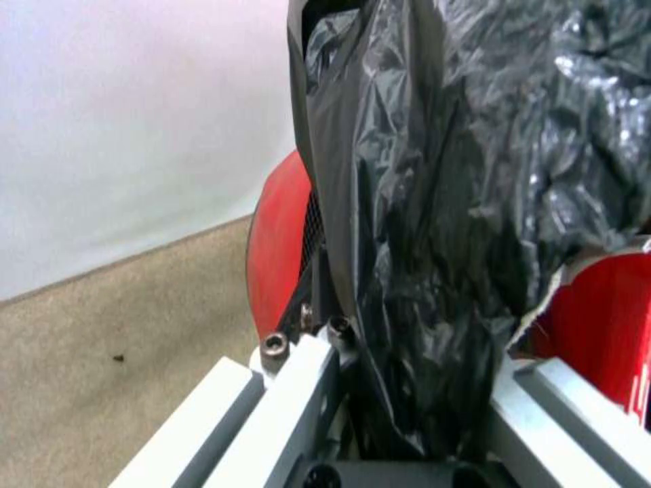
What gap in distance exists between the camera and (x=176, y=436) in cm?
6.5

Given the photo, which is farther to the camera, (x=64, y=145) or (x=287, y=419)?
(x=64, y=145)

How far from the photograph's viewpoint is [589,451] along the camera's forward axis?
0.068 metres

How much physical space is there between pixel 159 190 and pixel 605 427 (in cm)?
42.3

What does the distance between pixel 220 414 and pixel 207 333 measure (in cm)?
43.3

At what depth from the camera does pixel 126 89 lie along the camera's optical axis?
0.958 feet

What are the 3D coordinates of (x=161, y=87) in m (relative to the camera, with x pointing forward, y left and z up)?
(0.307, 0.153, 0.110)

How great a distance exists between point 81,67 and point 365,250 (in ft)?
0.967

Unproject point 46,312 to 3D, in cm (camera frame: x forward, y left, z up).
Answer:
(40.5, 34.4, -6.3)

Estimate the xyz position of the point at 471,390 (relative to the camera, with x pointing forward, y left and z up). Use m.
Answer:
(0.068, -0.031, -0.023)

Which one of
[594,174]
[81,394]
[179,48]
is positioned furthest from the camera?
[81,394]

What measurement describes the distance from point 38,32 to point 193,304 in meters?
0.308

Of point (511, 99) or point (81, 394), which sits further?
point (81, 394)

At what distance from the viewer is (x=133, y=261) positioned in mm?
475

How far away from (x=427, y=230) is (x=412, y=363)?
0.072 feet

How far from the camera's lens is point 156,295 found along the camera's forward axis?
46.7 centimetres

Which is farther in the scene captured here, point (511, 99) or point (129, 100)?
point (129, 100)

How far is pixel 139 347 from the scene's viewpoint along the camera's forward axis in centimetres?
43.0

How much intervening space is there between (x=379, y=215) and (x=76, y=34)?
0.284 metres

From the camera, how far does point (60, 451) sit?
1.171 ft

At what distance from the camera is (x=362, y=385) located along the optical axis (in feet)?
0.278

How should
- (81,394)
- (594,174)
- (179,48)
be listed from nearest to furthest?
(594,174) → (179,48) → (81,394)

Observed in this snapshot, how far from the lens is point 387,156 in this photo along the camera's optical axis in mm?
76
